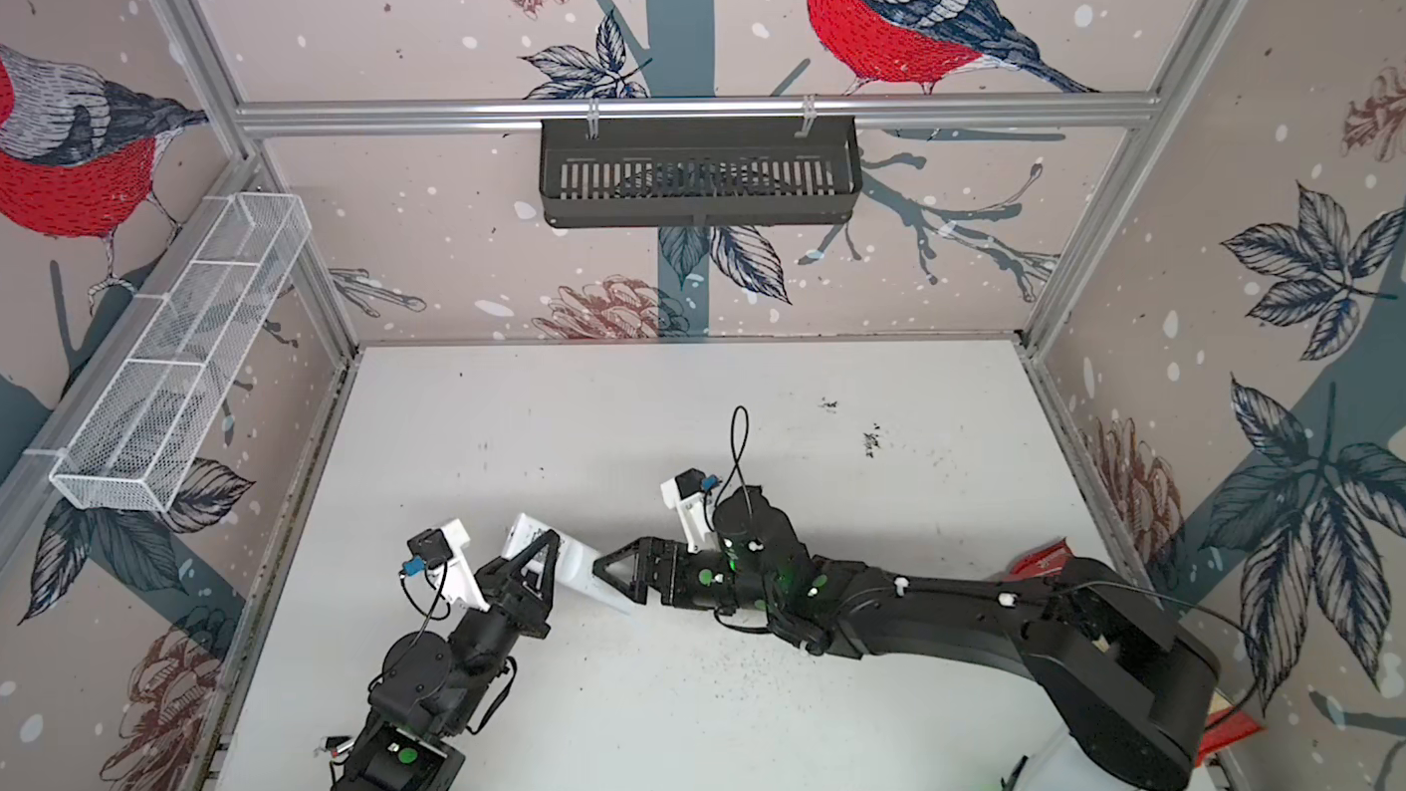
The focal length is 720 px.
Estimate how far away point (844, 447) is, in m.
1.10
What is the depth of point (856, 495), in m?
1.06
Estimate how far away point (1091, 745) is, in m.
0.48
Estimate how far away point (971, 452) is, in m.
1.09
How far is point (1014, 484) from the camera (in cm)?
106.1
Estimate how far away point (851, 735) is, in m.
0.84
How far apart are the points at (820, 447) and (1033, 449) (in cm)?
32.1
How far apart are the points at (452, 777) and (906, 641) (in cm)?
41.3
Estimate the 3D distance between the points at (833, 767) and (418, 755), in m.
0.44
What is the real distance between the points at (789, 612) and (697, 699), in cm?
26.0
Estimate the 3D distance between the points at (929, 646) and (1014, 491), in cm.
56.5
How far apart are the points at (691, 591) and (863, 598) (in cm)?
19.4
